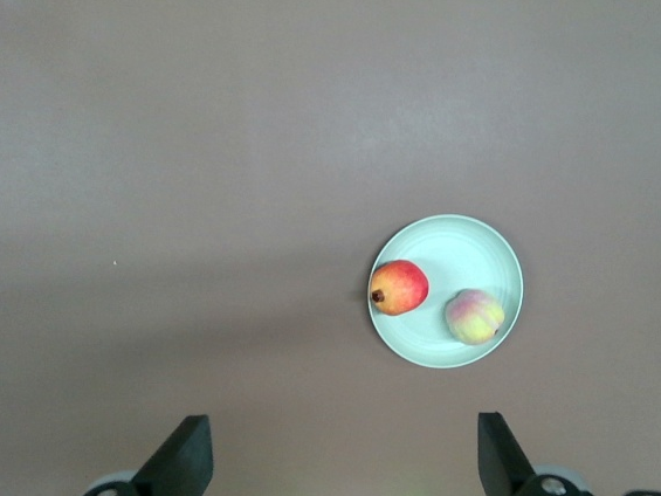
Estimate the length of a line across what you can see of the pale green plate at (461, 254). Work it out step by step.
Real size ≈ 22.6 cm
Opposite edges: (390, 346), (501, 235)
Size in pixels = √((501 − 390)² + (346 − 235)²) = 157 px
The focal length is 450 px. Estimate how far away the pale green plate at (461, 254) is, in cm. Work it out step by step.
Distance from the camera = focal length × real size ÷ size in pixels = 450 × 22.6 ÷ 157 = 64.8 cm
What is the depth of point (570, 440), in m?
0.721
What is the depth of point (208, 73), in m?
0.604
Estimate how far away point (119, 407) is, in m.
0.669
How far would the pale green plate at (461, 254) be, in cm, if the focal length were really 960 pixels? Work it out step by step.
Distance from the camera = focal length × real size ÷ size in pixels = 960 × 22.6 ÷ 157 = 138.2 cm
